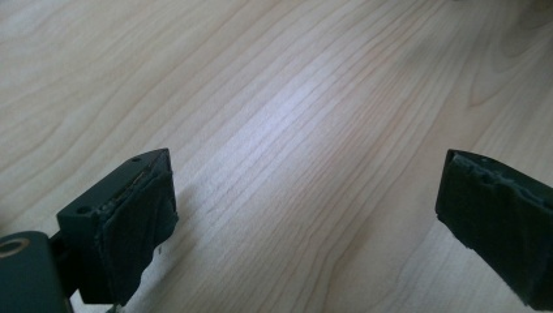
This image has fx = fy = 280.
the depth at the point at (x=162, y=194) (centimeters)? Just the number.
8.1
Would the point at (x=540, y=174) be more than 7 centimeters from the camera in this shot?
yep
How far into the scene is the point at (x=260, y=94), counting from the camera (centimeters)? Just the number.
13.1
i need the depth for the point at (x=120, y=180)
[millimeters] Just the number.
69
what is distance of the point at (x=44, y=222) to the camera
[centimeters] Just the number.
10.0
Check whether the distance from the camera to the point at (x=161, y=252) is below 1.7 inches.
nope
